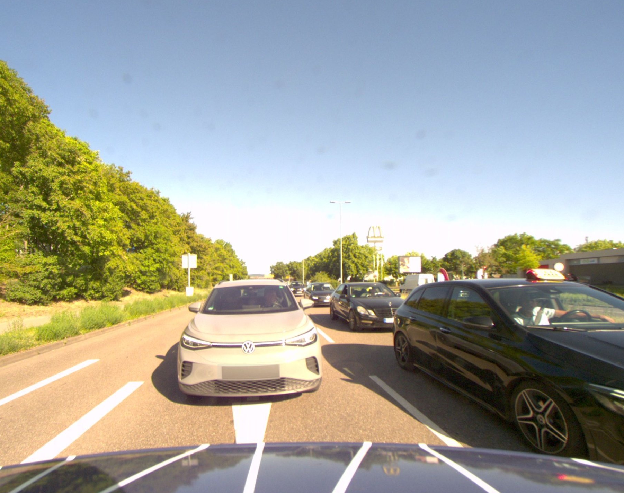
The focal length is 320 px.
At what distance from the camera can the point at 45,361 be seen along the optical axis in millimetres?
6291

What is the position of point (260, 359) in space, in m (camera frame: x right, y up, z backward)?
(-0.61, -1.29, -3.44)

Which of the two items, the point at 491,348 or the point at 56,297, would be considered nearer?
the point at 491,348

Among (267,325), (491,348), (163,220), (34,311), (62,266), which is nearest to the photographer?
(491,348)

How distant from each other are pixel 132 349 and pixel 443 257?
232 feet

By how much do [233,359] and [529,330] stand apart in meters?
3.83

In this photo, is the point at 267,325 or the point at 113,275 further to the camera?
the point at 113,275

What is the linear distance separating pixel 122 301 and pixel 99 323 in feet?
41.8

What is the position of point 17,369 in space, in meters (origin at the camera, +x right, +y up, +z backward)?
(-6.35, -2.60, -5.59)

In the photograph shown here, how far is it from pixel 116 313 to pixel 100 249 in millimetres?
6840

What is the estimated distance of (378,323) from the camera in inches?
355

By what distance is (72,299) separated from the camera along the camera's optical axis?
1620 centimetres

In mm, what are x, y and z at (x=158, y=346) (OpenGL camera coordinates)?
(-4340, -2761, -7980)

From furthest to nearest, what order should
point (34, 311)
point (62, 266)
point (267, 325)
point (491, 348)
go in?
1. point (62, 266)
2. point (34, 311)
3. point (267, 325)
4. point (491, 348)

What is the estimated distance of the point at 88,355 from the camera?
684cm

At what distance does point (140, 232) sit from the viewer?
25534 mm

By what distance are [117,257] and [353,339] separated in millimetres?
17469

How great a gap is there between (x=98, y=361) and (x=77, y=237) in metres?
12.3

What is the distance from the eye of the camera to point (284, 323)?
4.45 meters

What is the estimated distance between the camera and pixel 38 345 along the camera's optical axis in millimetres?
6716

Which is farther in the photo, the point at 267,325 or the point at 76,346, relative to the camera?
the point at 76,346

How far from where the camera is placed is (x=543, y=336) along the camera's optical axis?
4.48m

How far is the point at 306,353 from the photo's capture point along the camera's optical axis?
12.9ft
